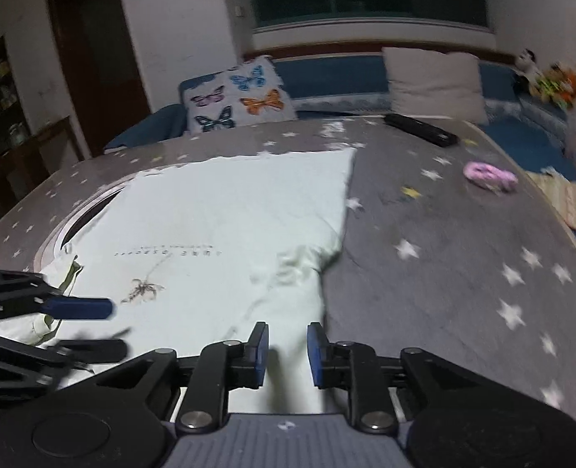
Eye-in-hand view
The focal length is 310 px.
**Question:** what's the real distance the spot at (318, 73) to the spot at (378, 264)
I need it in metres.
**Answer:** 1.790 metres

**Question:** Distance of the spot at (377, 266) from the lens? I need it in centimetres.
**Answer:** 25.4 centimetres

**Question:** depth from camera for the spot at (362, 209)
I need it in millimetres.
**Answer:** 326 millimetres

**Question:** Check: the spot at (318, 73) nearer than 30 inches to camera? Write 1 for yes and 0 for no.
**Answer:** 0

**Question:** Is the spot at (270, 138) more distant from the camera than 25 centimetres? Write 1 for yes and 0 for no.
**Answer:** 1

